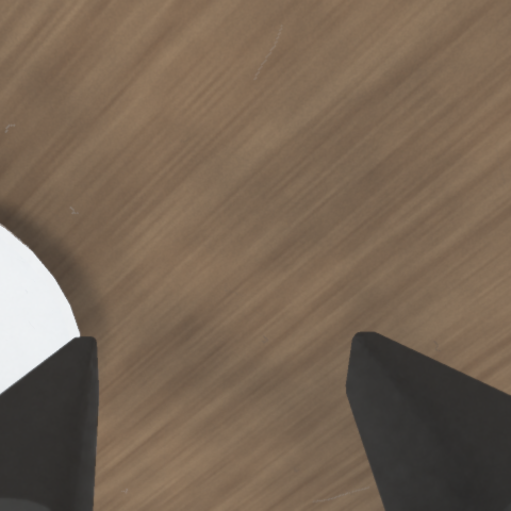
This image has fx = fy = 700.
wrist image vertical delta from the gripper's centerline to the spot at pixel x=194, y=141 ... Up: 1.7 cm
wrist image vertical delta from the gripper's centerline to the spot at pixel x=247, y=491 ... Down: 12.4 cm
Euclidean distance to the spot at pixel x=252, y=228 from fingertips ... 9.2 cm
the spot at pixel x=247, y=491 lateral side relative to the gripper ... Right
